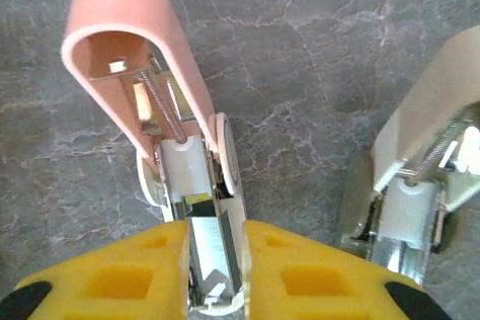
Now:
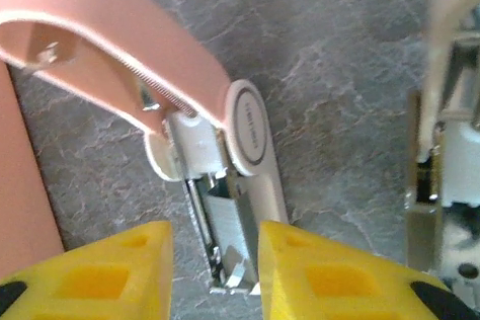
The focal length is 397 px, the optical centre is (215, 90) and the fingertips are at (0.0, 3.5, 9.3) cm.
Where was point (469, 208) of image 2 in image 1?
[392, 243]
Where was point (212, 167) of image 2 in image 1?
[196, 188]
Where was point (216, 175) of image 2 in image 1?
[196, 198]
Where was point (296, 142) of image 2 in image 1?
[256, 180]
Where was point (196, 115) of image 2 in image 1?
[187, 141]
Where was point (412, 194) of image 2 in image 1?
[361, 228]
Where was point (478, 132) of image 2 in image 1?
[408, 186]
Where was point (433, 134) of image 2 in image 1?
[387, 183]
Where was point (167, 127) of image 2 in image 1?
[158, 150]
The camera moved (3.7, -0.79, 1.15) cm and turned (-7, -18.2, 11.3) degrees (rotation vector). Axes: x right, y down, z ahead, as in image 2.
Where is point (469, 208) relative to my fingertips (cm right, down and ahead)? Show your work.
Match in image 1: (392, 243)
Lens distortion: small
Without the rotation = (392, 243) rotated by (7, 18.2, -11.3) degrees = (593, 161)
Shift in x = 593 − 469 = 124 px
Pixels from centre = 593 − 215 = 378 px
Depth = (focal length × move right − pixels from centre × move ahead) / shift = (397 × 3.7 − 378 × 1.15) / 124 = (1468.9 − 434.7) / 124 = 1034.2 / 124 = 8.3 cm
Right of the camera = (x − centre x) × depth / focal length = (469 − 215) × 8.3 / 397 = 5.3 cm
Down from the camera = (y − centre y) × depth / focal length = (208 − 90) × 8.3 / 397 = 2.5 cm
Offset = (right, down, depth) − fingertips = (5.3, 2.5, 8.3) − (0.0, 3.5, 9.3) = (5.3, -1.0, -1.0) cm
Would closing now pinch that exact spot? no
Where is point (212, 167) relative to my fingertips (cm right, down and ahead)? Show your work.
Match in image 1: (196, 188)
Lens distortion: small
Without the rotation = (196, 188) rotated by (7, 18.2, -11.3) degrees = (339, 130)
Shift in x = 339 − 212 = 127 px
Pixels from centre = 339 − 215 = 124 px
Depth = (focal length × move right − pixels from centre × move ahead) / shift = (397 × 3.7 − 124 × 1.15) / 127 = (1468.9 − 142.6) / 127 = 1326.3 / 127 = 10.4 cm
Right of the camera = (x − centre x) × depth / focal length = (212 − 215) × 10.4 / 397 = -0.1 cm
Down from the camera = (y − centre y) × depth / focal length = (167 − 90) × 10.4 / 397 = 2.0 cm
Offset = (right, down, depth) − fingertips = (-0.1, 2.0, 10.4) − (0.0, 3.5, 9.3) = (-0.1, -1.5, 1.1) cm
Would closing now pinch that exact spot? no
